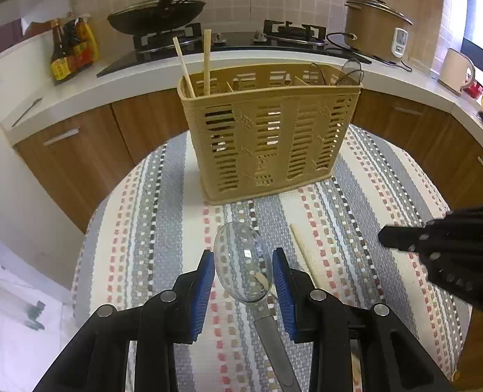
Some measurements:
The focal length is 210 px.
- Which object has the greater depth, pixel [156, 33] or the bench seen at [161, 224]?
- Pixel [156, 33], it's more distant.
- Which object has the greater depth, pixel [357, 58] or pixel [313, 278]?
- Pixel [357, 58], it's more distant.
- Which object has the greater depth, pixel [383, 47] or pixel [165, 157]?
- Pixel [383, 47], it's more distant.
- Which object has the greater depth, pixel [409, 268] or pixel [403, 199]?
- Pixel [403, 199], it's more distant.
